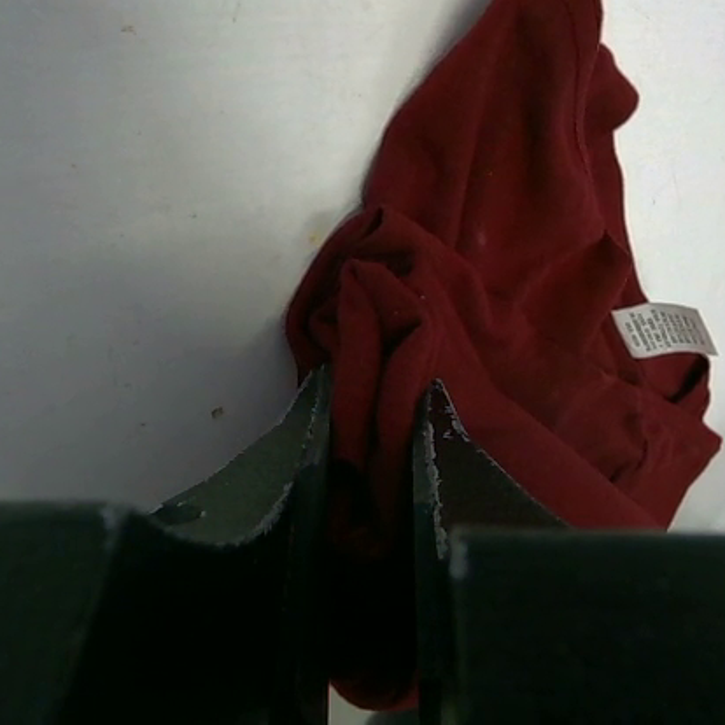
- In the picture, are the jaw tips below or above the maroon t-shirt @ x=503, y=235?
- below
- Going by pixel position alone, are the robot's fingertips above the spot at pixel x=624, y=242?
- no
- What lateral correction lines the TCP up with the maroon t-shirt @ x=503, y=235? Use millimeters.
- right by 30 millimeters
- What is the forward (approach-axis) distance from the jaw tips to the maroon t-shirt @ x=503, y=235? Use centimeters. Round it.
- around 6 centimeters
